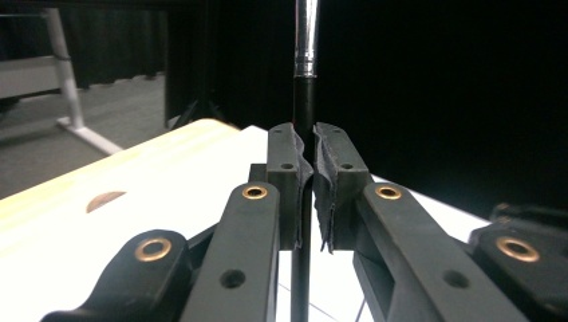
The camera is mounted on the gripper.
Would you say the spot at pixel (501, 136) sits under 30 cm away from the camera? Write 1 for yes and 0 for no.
0
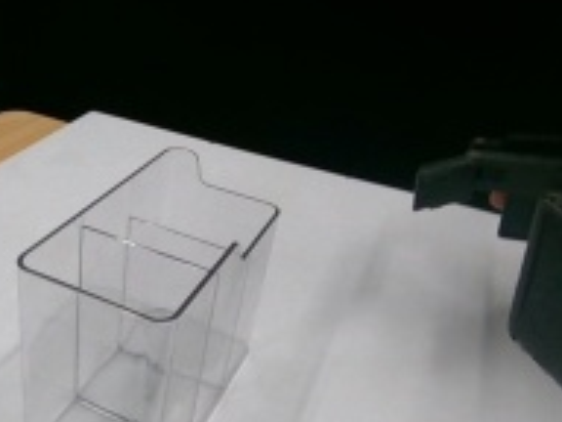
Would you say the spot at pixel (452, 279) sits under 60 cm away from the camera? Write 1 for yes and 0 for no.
1
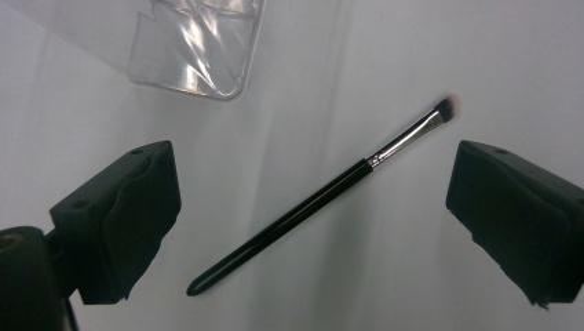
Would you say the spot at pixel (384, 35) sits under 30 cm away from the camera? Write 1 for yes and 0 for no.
1
